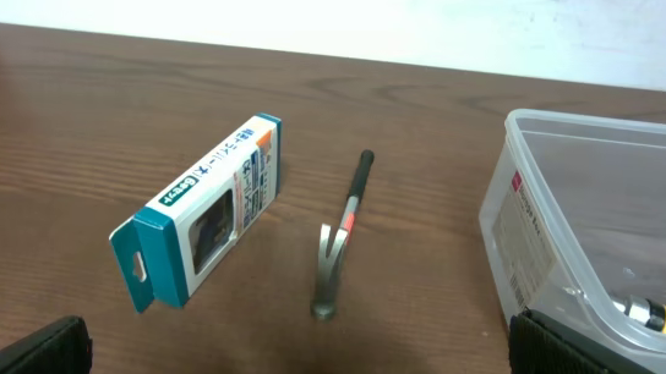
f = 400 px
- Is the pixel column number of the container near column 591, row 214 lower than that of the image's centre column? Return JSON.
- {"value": "no"}
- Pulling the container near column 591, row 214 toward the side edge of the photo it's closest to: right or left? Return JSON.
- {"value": "right"}
